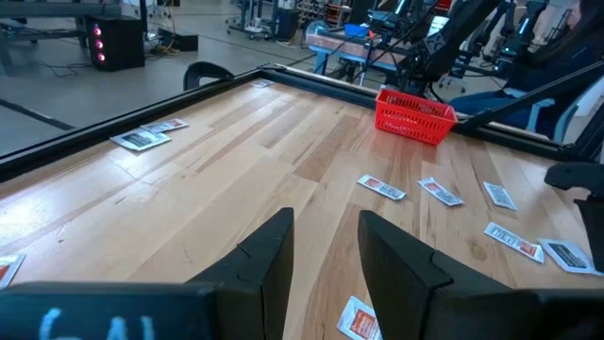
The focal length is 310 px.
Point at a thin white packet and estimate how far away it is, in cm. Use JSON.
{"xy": [370, 182], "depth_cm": 42.7}
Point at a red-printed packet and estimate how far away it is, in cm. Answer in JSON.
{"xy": [531, 249], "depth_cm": 36.0}
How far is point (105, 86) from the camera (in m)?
2.526
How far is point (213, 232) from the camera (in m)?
0.298
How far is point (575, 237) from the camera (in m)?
0.399
